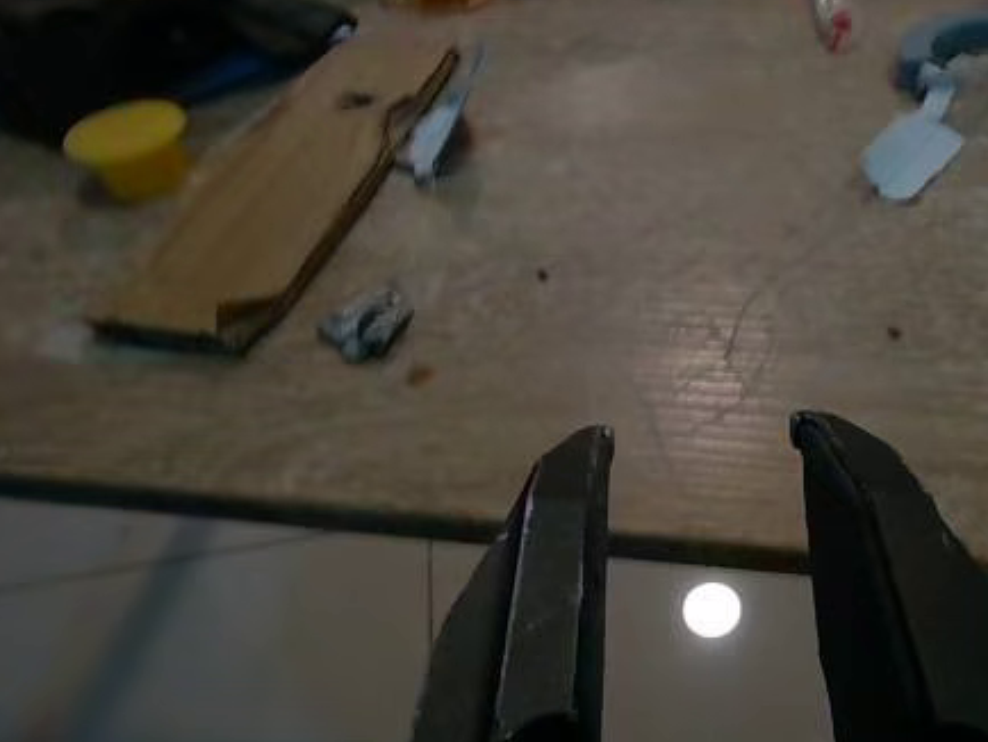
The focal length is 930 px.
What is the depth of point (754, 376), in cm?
18.1
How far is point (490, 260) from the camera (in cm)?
21.7
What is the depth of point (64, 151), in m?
0.274
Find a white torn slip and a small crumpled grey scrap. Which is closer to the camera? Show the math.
White torn slip: at (907, 153), depth ≈ 24.0 cm
Small crumpled grey scrap: at (365, 326), depth ≈ 20.0 cm
Depths: 20.0 < 24.0
Closer: small crumpled grey scrap
